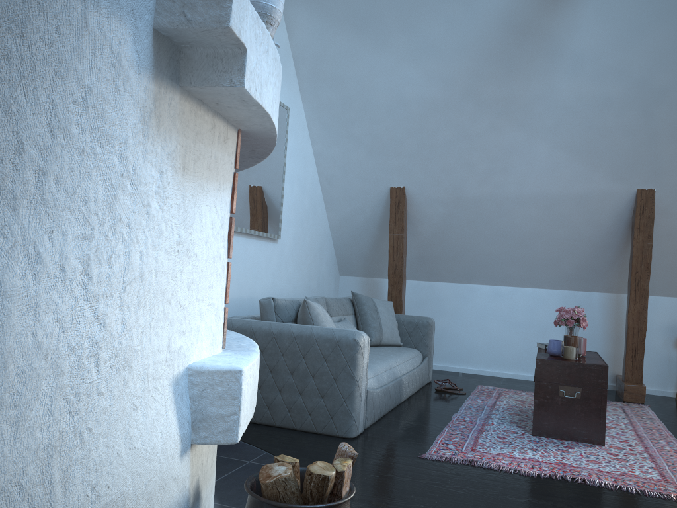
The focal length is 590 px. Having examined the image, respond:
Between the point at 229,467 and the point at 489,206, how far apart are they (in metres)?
3.80

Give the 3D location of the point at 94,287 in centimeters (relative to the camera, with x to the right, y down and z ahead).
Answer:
(-50, 7, 120)

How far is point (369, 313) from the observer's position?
17.0 feet

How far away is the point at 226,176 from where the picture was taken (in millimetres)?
1813

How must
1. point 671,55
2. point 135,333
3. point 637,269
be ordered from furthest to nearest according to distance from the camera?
point 637,269
point 671,55
point 135,333

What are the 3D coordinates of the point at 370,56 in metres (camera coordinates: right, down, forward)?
(0.28, -1.72, 5.11)

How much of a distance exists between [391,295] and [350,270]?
34.5 inches

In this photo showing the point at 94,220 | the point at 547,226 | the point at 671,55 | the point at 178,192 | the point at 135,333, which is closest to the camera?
the point at 94,220

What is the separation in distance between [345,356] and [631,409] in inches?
110

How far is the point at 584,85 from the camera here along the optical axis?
4725 mm

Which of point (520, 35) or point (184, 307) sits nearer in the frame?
point (184, 307)

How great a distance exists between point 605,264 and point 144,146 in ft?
17.3

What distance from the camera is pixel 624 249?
551 cm

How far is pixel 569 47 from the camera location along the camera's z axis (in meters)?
4.59

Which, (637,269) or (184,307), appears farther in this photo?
(637,269)

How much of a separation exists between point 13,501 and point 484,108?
189 inches

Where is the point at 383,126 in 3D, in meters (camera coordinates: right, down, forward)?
(0.42, -1.19, 5.49)

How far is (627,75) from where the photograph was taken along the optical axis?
4.58 m

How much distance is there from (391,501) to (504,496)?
1.77 feet

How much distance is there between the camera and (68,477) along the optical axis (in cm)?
108

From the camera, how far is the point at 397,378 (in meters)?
4.36

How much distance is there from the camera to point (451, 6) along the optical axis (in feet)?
15.3

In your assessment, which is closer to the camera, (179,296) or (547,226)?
(179,296)
